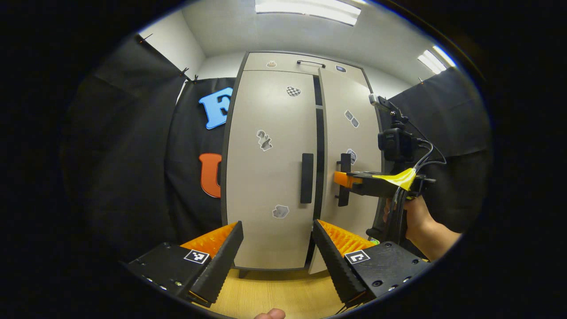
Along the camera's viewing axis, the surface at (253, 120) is 36.6 centimetres out.
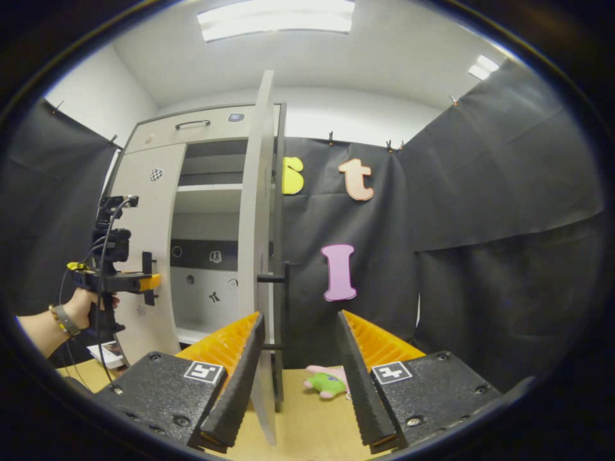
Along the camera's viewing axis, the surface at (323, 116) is 154.4 centimetres out.
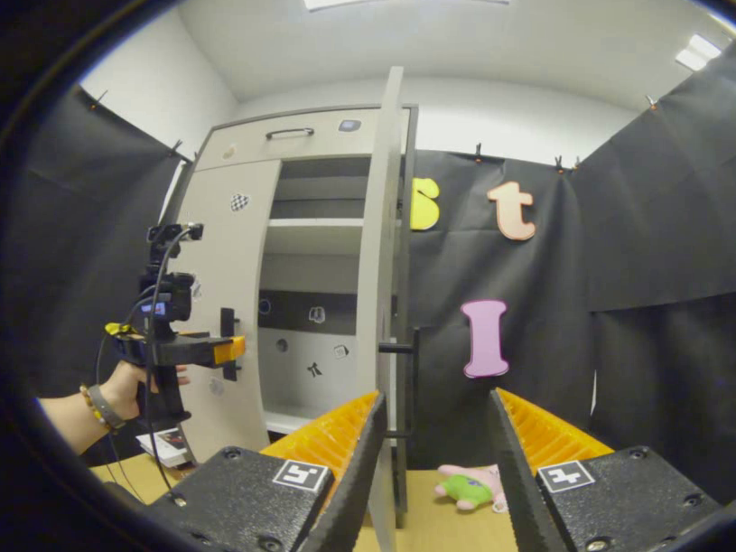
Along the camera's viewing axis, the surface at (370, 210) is 24.4 centimetres out.
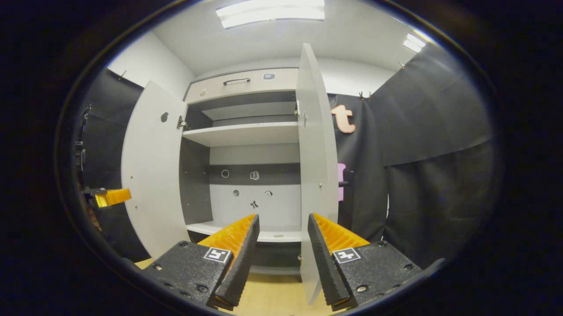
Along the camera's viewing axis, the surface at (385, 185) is 90.7 centimetres out.
